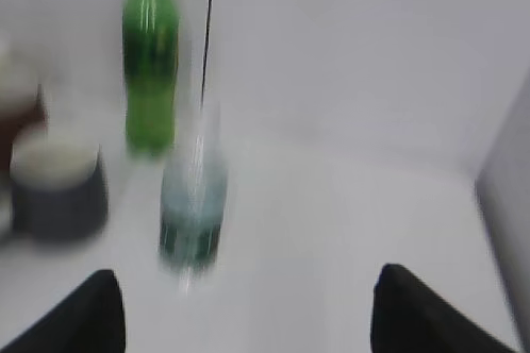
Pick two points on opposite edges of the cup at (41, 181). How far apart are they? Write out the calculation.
Real size ≈ 9.5 cm
Opposite edges: (39, 136), (44, 242)
Size in pixels = √((44 - 39)² + (242 - 136)²) = 106 px
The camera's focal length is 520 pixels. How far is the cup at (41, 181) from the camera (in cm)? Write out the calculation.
Depth = focal length × real size / size in pixels = 520 × 9.5 / 106 = 46.6 cm
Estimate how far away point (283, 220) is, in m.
0.558
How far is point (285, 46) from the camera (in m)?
0.619
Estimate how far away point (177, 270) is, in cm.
48.7
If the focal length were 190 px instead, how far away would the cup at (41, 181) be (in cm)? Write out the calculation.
Depth = focal length × real size / size in pixels = 190 × 9.5 / 106 = 17.0 cm
